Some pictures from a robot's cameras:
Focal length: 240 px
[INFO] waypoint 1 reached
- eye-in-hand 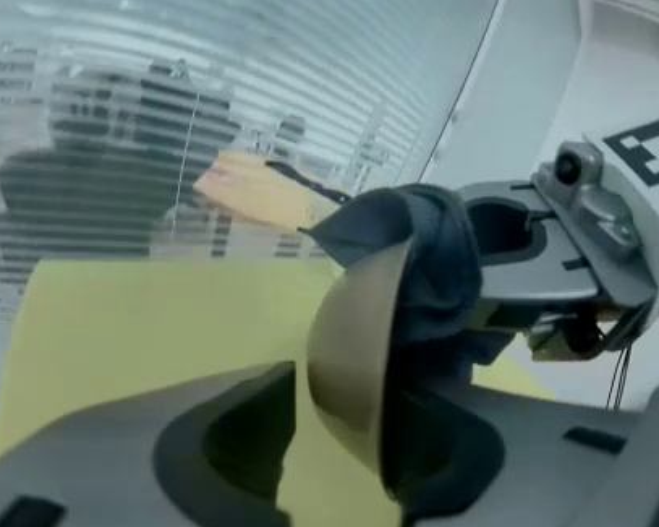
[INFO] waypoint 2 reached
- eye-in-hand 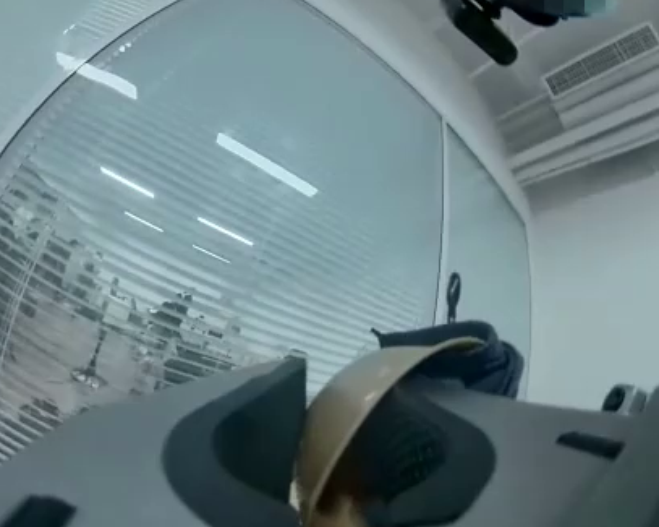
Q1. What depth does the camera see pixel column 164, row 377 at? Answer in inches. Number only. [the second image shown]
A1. 13.6

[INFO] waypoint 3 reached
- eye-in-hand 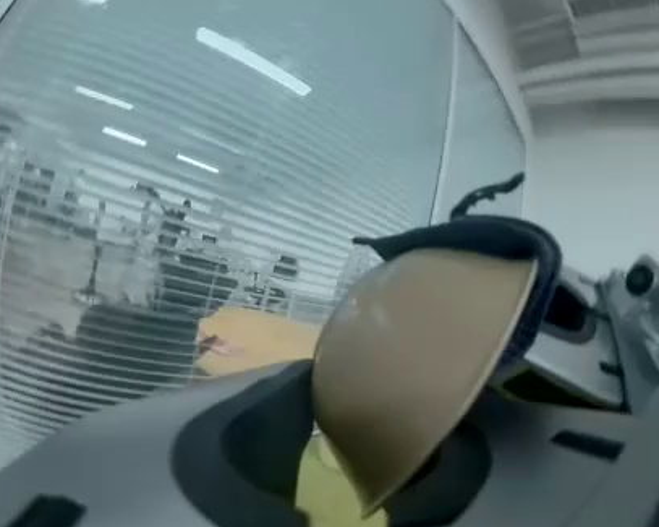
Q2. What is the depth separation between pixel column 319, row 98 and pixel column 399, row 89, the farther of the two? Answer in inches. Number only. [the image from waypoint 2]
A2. 9.8

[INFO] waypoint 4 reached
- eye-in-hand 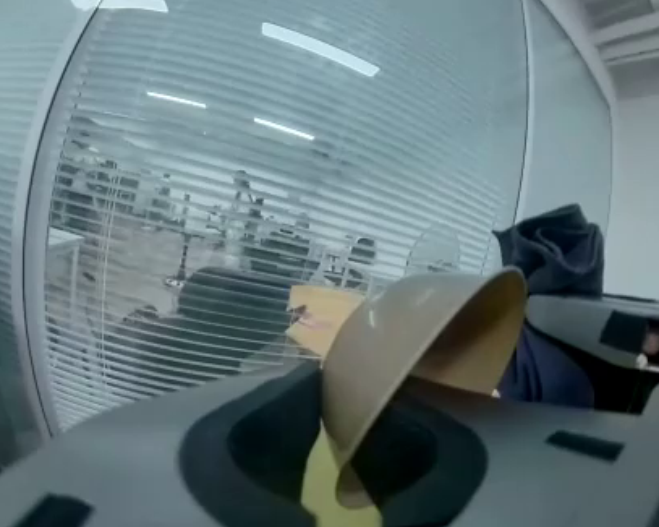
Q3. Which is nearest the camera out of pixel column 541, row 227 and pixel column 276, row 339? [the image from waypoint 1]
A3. pixel column 541, row 227

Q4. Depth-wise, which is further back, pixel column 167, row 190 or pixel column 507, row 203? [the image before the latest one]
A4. pixel column 507, row 203

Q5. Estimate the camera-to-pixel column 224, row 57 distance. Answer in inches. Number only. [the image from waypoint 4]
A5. 12.5

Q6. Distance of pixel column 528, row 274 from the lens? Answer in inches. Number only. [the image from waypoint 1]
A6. 3.3

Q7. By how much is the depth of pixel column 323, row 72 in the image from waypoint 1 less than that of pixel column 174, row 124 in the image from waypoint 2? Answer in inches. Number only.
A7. 2.4

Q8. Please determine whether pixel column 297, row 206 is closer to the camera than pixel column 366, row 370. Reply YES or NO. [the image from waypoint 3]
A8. NO.

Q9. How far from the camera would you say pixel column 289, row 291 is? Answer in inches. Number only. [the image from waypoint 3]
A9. 19.3

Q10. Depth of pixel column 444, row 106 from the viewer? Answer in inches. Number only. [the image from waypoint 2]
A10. 41.4

